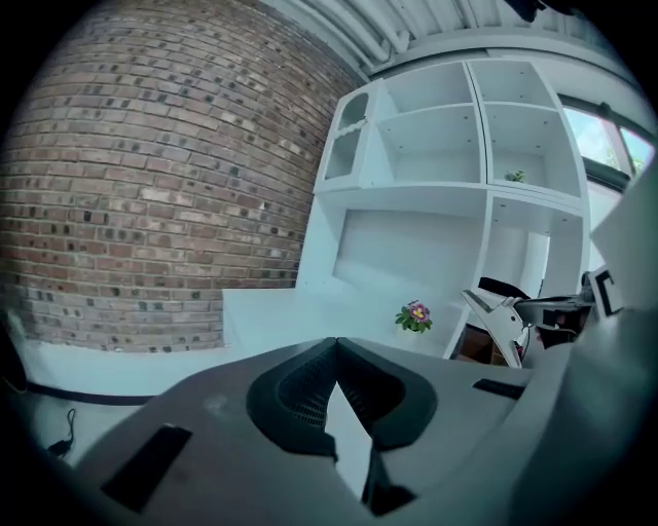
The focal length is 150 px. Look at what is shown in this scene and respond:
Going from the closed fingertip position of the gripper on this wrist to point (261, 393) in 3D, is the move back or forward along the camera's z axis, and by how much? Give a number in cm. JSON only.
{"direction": "back", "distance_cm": 6.3}

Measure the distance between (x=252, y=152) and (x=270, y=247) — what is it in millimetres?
478

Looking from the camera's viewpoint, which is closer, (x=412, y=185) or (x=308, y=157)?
(x=412, y=185)

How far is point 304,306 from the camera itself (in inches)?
24.01

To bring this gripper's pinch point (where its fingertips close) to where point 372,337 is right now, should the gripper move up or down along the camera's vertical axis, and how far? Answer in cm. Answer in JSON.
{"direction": "down", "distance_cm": 19.0}

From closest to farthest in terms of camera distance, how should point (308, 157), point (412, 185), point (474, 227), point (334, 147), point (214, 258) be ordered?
1. point (412, 185)
2. point (474, 227)
3. point (214, 258)
4. point (334, 147)
5. point (308, 157)

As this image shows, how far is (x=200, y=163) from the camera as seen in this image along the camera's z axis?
18.08 inches

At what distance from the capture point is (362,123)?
533 mm

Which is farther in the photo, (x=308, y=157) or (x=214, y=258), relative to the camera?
(x=308, y=157)

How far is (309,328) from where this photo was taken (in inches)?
18.25

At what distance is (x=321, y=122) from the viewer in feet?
2.52

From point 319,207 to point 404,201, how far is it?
41.2 centimetres

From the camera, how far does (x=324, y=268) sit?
0.90 m

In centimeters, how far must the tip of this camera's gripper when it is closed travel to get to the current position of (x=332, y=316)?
48.6

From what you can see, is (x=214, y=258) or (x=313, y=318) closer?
(x=313, y=318)

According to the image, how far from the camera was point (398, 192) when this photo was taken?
0.48 m

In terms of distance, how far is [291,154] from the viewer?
2.362ft

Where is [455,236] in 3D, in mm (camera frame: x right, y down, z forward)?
(512, -109, 544)

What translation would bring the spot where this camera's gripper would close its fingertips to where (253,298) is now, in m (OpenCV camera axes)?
(-0.318, 0.087, 0.455)

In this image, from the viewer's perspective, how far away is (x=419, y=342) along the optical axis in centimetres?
45.9

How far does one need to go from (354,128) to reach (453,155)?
0.46 meters

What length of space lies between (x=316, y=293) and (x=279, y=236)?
0.36m

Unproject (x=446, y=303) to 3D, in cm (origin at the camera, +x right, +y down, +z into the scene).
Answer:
(48.1, 17.2, 56.0)

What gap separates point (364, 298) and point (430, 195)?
0.60 meters

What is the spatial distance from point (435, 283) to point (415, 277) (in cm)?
9.0

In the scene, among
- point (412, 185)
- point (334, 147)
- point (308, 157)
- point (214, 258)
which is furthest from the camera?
point (308, 157)

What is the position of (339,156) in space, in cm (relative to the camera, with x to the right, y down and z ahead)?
(3.3, -48.9, 63.4)
